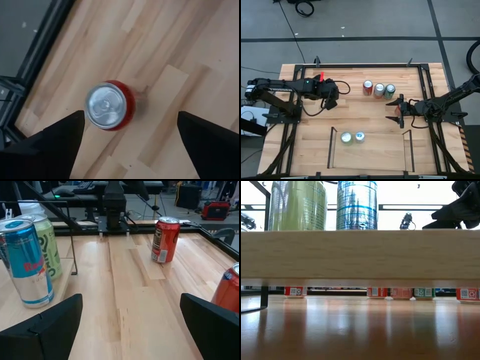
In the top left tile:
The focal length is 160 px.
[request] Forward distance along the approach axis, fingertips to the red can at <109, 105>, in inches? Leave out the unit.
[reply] 2.8
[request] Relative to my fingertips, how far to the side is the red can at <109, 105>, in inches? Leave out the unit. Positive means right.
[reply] -0.8
